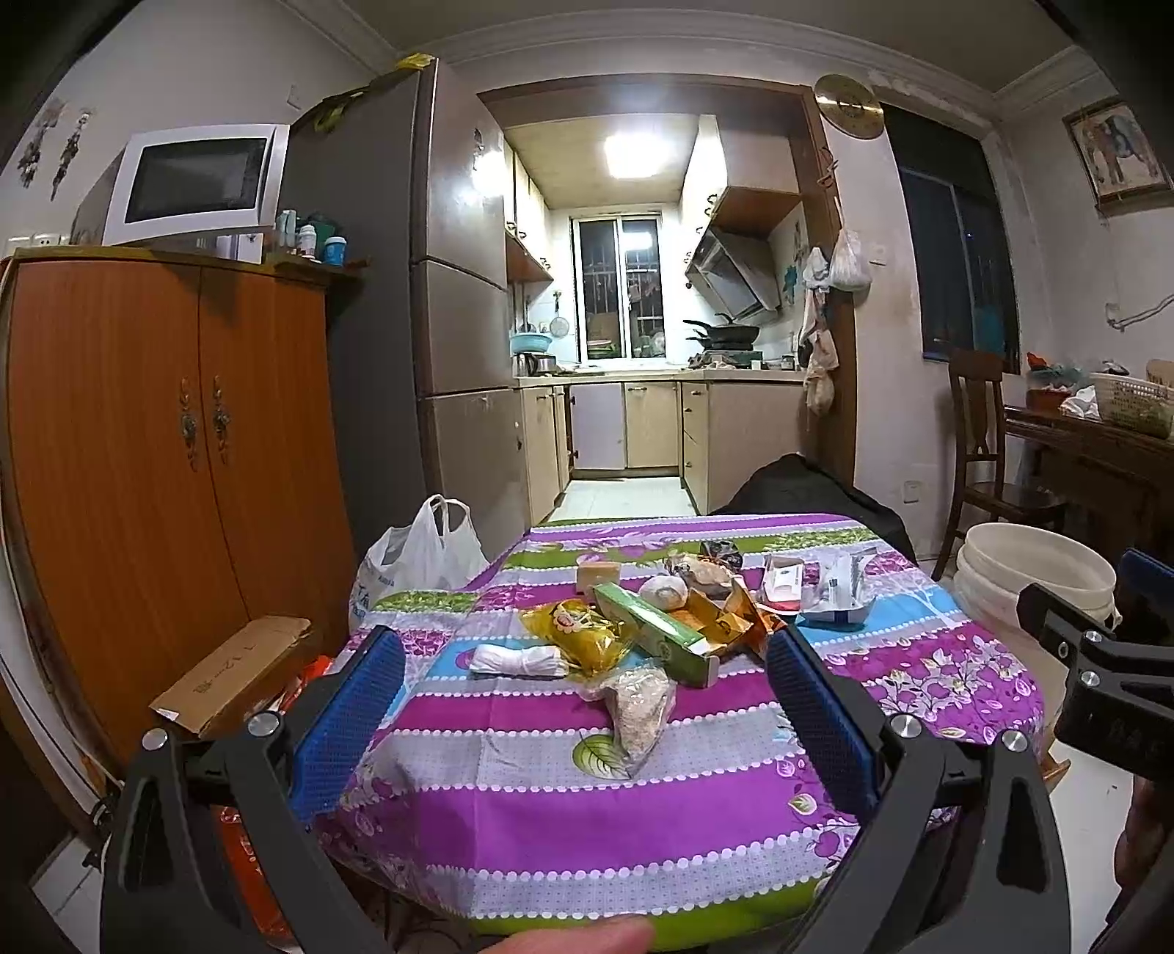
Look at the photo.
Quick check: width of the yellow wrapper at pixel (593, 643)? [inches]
1.9 in
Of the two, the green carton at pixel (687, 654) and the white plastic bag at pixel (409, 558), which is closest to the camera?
the green carton
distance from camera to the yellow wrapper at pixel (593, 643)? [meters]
0.379 m
